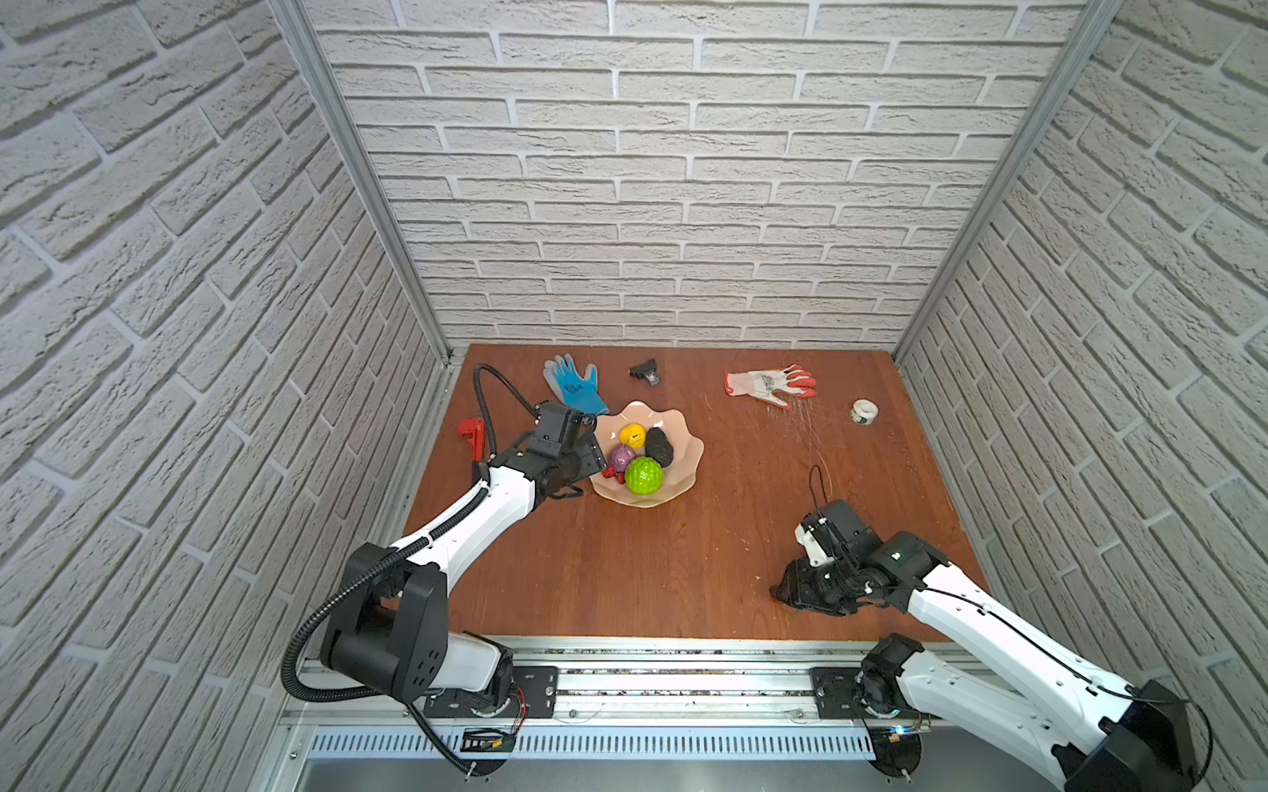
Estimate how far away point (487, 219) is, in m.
0.999
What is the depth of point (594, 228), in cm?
102.0
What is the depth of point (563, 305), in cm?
117.4
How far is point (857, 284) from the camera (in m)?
1.140
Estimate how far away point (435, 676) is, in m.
0.467
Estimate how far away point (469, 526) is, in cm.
50.5
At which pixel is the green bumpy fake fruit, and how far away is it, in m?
(644, 475), 0.923 m
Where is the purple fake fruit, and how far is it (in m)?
(621, 455), 0.981 m
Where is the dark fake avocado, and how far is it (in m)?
(658, 447), 0.988 m
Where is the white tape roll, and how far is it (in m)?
(862, 412), 1.106 m
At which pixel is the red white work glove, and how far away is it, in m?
(771, 385), 1.181 m
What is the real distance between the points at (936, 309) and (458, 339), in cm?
118.8
